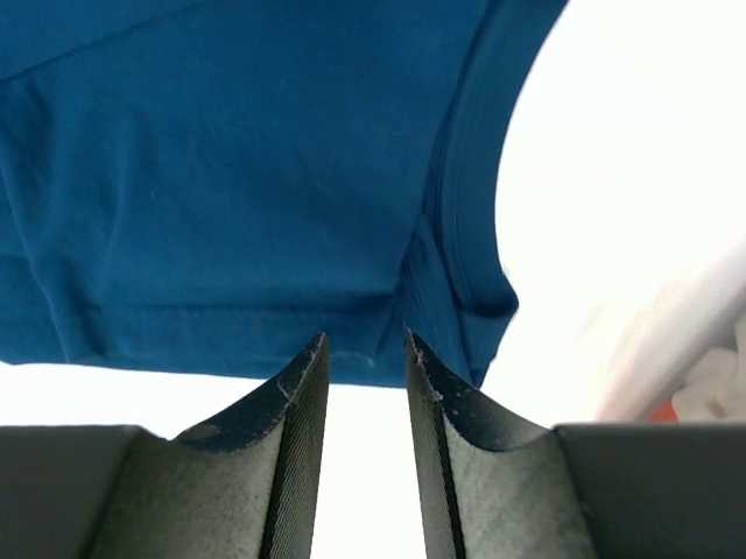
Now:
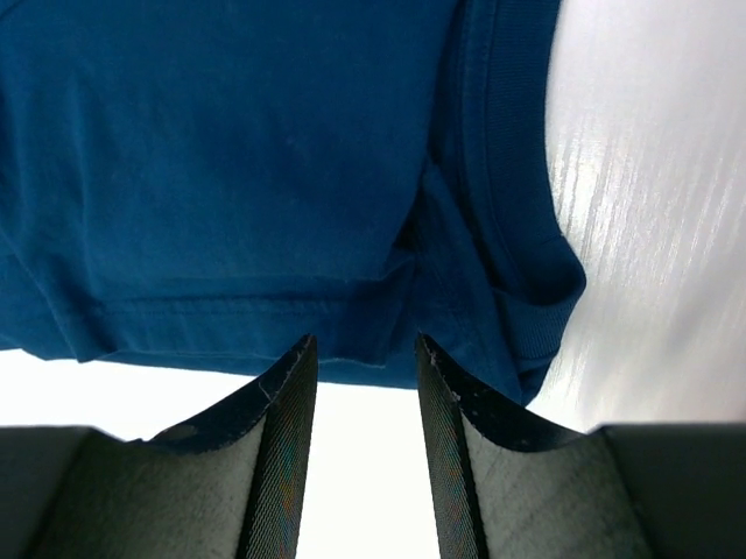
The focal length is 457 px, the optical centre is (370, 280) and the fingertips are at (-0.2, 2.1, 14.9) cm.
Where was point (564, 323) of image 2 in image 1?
[500, 335]
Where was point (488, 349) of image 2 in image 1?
[452, 352]
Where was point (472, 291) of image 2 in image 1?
[441, 307]
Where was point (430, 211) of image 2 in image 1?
[415, 248]
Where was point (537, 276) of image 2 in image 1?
[484, 299]
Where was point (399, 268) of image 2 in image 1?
[394, 286]
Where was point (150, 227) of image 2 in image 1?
[186, 241]
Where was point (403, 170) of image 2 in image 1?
[406, 215]
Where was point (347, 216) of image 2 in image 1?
[359, 245]
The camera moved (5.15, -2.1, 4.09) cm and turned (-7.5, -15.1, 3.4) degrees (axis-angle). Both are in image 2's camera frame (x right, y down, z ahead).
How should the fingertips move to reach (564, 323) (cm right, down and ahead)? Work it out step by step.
Match in image 1: (500, 335)
Lens distortion: small
With the camera's turn undone = (500, 335) rotated by (7.5, 15.1, -3.4) degrees = (645, 265)
Shift in x = 645 - 564 = 81 px
Pixels from centre = 645 - 370 = 275 px
Depth = (focal length × move right - pixels from centre × move ahead) / shift = (457 × 5.15 - 275 × 4.09) / 81 = (2353.55 - 1124.75) / 81 = 1228.8 / 81 = 15.2 cm
Right of the camera = (x - centre x) × depth / focal length = (564 - 370) × 15.2 / 457 = 6.5 cm
Down from the camera = (y - centre y) × depth / focal length = (323 - 280) × 15.2 / 457 = 1.4 cm
From the fingertips = (right, down, depth) - fingertips = (6.5, 1.4, 15.2) - (-0.2, 2.1, 14.9) = (6.7, -0.7, 0.3) cm
Would closing now pinch that exact spot? no
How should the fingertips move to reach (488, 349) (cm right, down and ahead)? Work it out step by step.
Match in image 1: (452, 352)
Lens distortion: small
With the camera's turn undone = (452, 352) rotated by (7.5, 15.1, -3.4) degrees = (587, 286)
Shift in x = 587 - 488 = 99 px
Pixels from centre = 587 - 370 = 217 px
Depth = (focal length × move right - pixels from centre × move ahead) / shift = (457 × 5.15 - 217 × 4.09) / 99 = (2353.55 - 887.53) / 99 = 1466.02 / 99 = 14.8 cm
Right of the camera = (x - centre x) × depth / focal length = (488 - 370) × 14.8 / 457 = 3.8 cm
Down from the camera = (y - centre y) × depth / focal length = (349 - 280) × 14.8 / 457 = 2.2 cm
From the fingertips = (right, down, depth) - fingertips = (3.8, 2.2, 14.8) - (-0.2, 2.1, 14.9) = (4.0, 0.1, -0.1) cm
Would closing now pinch that exact spot? maybe
